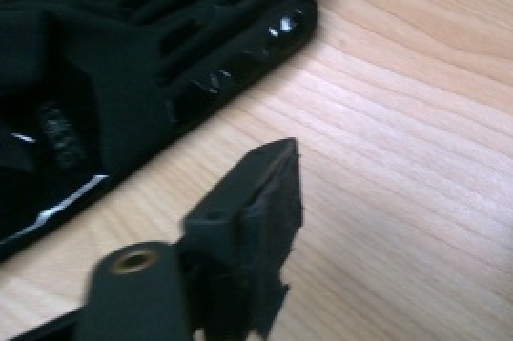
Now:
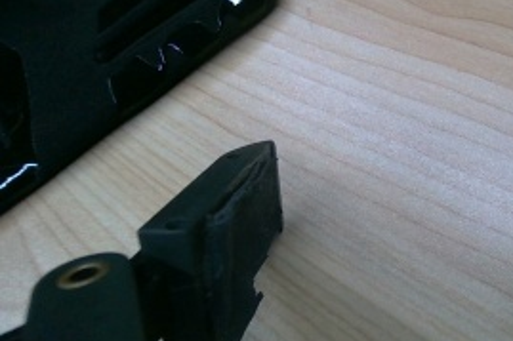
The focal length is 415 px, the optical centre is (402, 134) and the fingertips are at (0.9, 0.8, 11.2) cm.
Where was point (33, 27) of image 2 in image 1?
[103, 53]
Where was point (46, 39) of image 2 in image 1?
[115, 63]
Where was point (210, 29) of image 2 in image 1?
[257, 58]
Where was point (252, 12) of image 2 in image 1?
[292, 43]
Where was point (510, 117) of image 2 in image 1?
out of view
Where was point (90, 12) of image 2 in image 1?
[153, 40]
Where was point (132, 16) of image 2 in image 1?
[189, 45]
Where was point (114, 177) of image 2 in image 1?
[170, 188]
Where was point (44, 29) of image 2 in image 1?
[113, 55]
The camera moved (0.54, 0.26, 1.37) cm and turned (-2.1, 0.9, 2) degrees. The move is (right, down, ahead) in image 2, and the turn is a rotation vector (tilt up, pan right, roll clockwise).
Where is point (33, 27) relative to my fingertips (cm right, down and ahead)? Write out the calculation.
In image 1: (103, 53)
Lens distortion: small
Without the rotation = (103, 53) rotated by (2.1, -0.9, -2) degrees = (88, 47)
Shift in x = 88 − 33 = 55 px
Pixels from centre = 88 − 402 = -314 px
Depth = (focal length × move right − pixels from centre × move ahead) / shift = (415 × 0.54 − (-314) × 1.37) / 55 = (224.1 − (-430.18)) / 55 = 654.28 / 55 = 11.9 cm
Right of the camera = (x − centre x) × depth / focal length = (33 − 402) × 11.9 / 415 = -10.6 cm
Down from the camera = (y − centre y) × depth / focal length = (27 − 134) × 11.9 / 415 = -3.1 cm
From the fingertips = (right, down, depth) − fingertips = (-10.6, -3.1, 11.9) − (0.9, 0.8, 11.2) = (-11.5, -3.9, 0.7) cm
Would the fingertips close on that exact spot? no
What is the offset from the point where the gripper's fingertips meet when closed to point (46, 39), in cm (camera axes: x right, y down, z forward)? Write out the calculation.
In image 1: (115, 63)
Lens distortion: small
Without the rotation = (115, 63) rotated by (2.1, -0.9, -2) degrees = (101, 57)
Shift in x = 101 − 46 = 55 px
Pixels from centre = 101 − 402 = -301 px
Depth = (focal length × move right − pixels from centre × move ahead) / shift = (415 × 0.54 − (-301) × 1.37) / 55 = (224.1 − (-412.37)) / 55 = 636.47 / 55 = 11.6 cm
Right of the camera ≈ -10.1 cm
Down from the camera ≈ -2.7 cm
From the fingertips = (right, down, depth) − fingertips = (-10.1, -2.7, 11.6) − (0.9, 0.8, 11.2) = (-11.0, -3.5, 0.4) cm
Would the fingertips close on that exact spot? no
